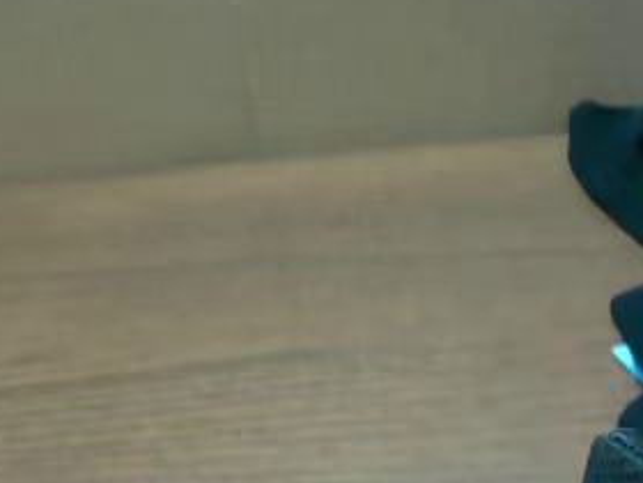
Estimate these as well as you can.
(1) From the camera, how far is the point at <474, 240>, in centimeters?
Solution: The camera is 49.2 centimeters from the point at <474, 240>.
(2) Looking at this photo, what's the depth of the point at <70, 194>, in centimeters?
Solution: Looks like 63.0 centimeters.
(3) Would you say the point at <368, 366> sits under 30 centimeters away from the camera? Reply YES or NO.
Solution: NO
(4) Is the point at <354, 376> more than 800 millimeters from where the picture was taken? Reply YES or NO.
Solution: NO
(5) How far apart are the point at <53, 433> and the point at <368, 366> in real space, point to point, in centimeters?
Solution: That's roughly 16.6 centimeters.
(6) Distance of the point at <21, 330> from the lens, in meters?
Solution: Maybe 0.458 meters.
